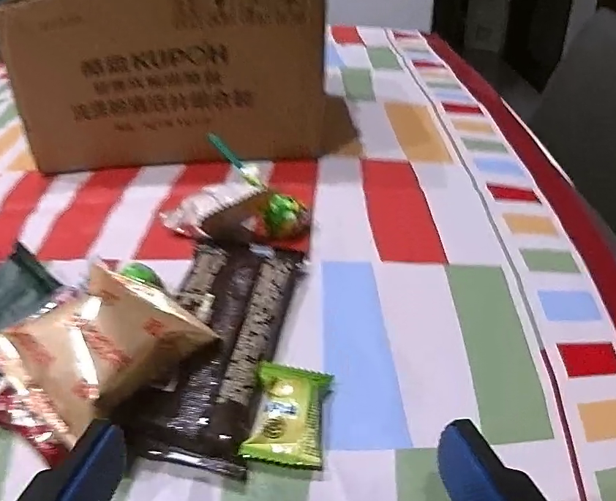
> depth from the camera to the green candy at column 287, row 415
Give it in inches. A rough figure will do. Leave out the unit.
7
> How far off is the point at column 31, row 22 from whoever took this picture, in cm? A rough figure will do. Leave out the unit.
24
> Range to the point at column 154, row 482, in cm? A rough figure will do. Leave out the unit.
16
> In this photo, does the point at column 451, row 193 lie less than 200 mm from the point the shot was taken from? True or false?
False
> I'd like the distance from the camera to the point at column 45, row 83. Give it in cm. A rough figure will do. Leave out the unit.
27
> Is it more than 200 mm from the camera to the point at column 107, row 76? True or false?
True
